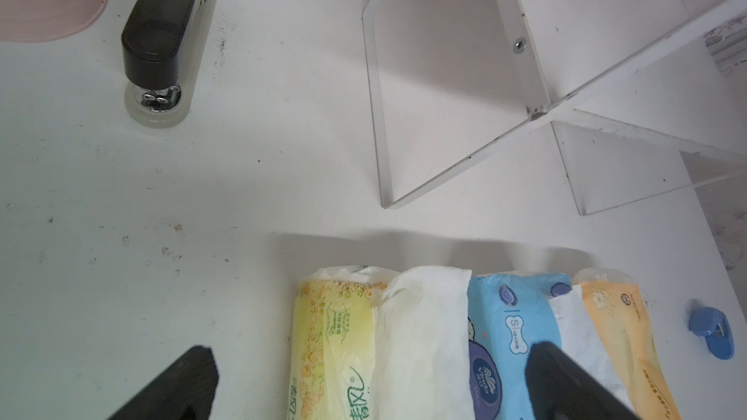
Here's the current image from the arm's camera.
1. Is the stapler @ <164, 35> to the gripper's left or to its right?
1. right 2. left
2. left
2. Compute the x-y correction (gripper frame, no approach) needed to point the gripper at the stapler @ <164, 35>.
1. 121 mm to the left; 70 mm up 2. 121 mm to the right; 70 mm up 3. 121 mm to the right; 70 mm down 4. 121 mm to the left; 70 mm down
1. 121 mm to the left; 70 mm up
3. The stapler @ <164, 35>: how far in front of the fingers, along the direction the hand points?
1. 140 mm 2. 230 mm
1. 140 mm
